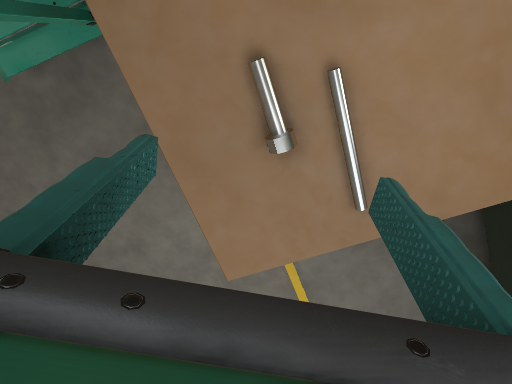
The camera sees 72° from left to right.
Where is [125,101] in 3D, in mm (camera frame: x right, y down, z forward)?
(-487, -338, 1320)

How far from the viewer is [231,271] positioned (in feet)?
1.728

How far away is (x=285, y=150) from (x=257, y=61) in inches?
4.02

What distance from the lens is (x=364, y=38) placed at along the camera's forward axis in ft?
1.276

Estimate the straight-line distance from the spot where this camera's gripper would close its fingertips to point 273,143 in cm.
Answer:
20.6

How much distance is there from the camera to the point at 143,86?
421 millimetres

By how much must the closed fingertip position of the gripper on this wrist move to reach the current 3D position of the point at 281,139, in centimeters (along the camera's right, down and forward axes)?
(2.3, -5.0, 19.6)

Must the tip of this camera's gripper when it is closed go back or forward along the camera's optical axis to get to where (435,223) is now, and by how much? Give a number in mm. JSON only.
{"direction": "back", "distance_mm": 52}

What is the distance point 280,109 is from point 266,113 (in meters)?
0.017

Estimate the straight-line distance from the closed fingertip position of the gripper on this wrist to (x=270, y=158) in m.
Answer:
0.246

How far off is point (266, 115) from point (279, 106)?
18 mm

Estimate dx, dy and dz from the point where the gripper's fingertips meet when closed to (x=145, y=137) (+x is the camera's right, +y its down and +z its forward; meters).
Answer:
(-0.067, -0.020, -0.015)

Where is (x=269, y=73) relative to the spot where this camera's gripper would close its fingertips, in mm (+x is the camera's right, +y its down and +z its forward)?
(9, -122, 185)

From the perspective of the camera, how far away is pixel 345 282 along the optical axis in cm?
161.7

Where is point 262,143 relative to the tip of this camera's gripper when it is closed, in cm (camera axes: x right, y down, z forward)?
(0.2, -5.1, 23.5)

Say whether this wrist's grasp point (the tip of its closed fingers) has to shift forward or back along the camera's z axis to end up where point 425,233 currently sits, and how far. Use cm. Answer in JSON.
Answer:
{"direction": "back", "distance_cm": 6.1}

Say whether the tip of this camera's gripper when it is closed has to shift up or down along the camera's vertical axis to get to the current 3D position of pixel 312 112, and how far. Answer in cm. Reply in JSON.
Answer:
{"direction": "up", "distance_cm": 8.6}

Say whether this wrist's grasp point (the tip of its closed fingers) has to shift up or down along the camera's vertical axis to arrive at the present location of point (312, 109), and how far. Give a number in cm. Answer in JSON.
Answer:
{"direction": "up", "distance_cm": 8.9}

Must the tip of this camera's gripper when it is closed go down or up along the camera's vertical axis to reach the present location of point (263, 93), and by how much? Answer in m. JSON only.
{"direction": "up", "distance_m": 0.101}

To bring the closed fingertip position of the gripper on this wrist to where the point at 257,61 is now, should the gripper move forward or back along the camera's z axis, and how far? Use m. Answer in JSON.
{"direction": "forward", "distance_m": 0.175}
